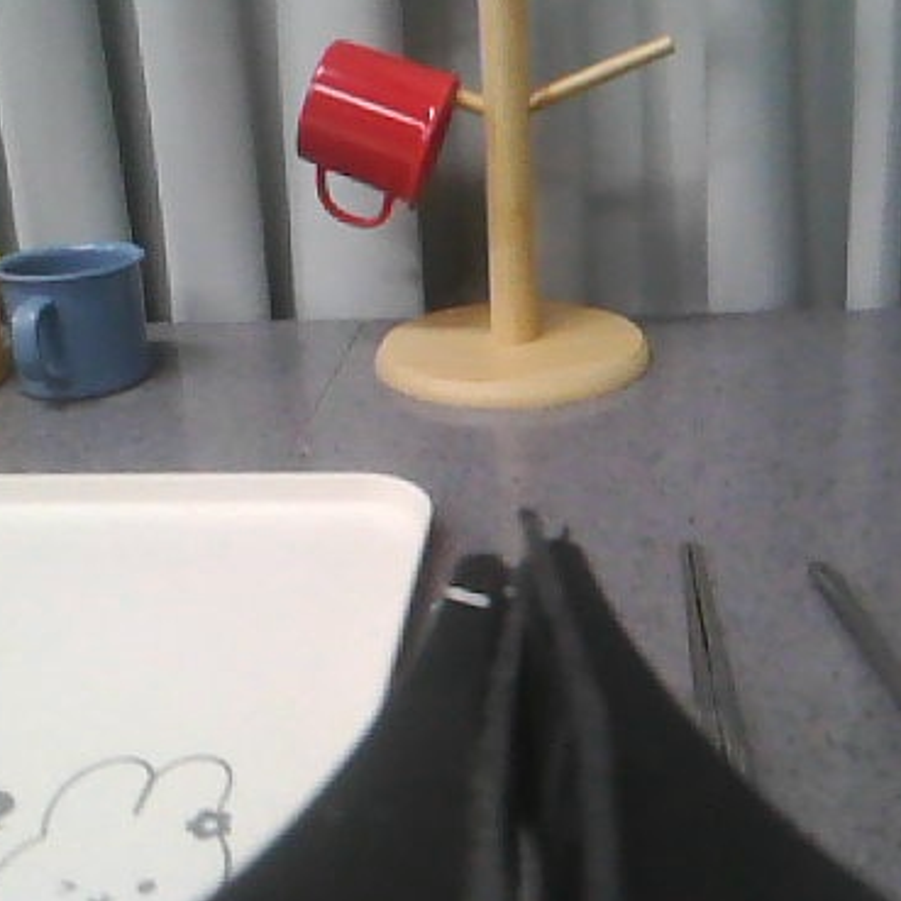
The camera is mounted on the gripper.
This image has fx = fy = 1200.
<question>Someone sees this photo reflected in a mirror. Which half, right or left, should they look at to find the part of the tray at (35, 699)?</question>
<answer>right</answer>
<question>Of the left or right border of the picture, which does the tray at (35, 699) sit nearer to?</question>
<answer>left</answer>
